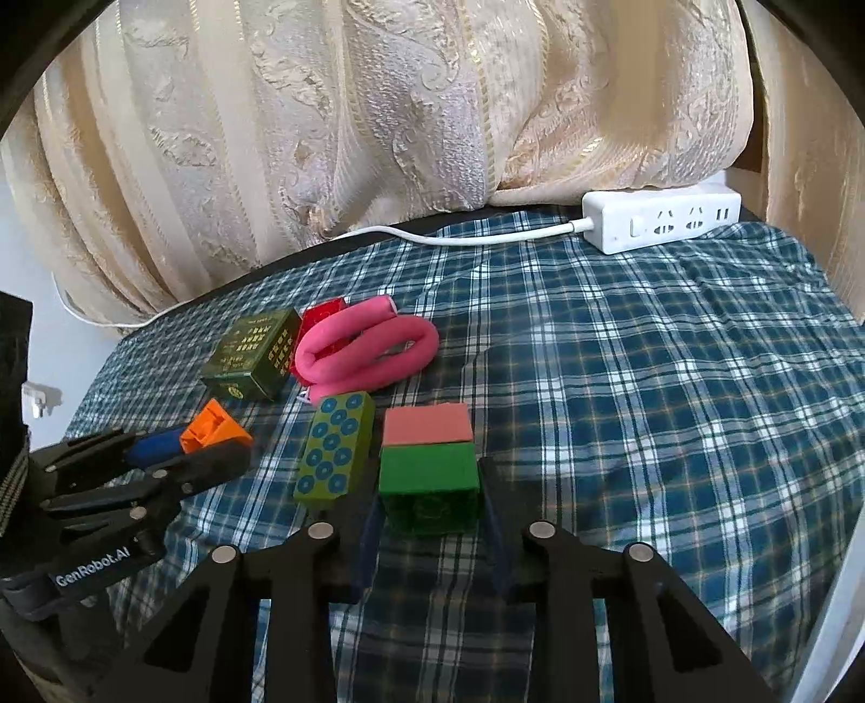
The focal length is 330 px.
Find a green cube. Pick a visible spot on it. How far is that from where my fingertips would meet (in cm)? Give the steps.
Where the fingertips would meet: pixel (437, 472), depth ~ 12.9 cm
Green cube: pixel (427, 484), depth ~ 10.1 cm
Forward = object depth - fingertip depth = 10.1 - 12.9 = -2.8 cm
Right of the fingertips ~ -0.3 cm
Down from the fingertips ~ -0.4 cm
Straight-line distance = sqrt(forward**2 + right**2 + down**2) = sqrt((-2.8)**2 + (-0.3)**2 + (-0.4)**2) = 2.8 cm
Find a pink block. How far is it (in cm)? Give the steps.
Pixel: (446, 423)
Edges: (384, 426), (470, 422)
Size in pixels = sqrt((470 - 384)**2 + (426 - 422)**2) = 86 px
Real size ~ 3.1 cm
Depth = focal length * real size / size in pixels = 330 * 3.1 / 86 = 11.9 cm
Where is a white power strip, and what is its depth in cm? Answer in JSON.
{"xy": [626, 218], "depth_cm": 19.8}
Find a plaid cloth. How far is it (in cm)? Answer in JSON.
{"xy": [671, 396], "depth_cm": 13.1}
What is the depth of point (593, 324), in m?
0.18
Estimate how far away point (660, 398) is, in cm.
13.2
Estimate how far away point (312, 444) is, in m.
0.15
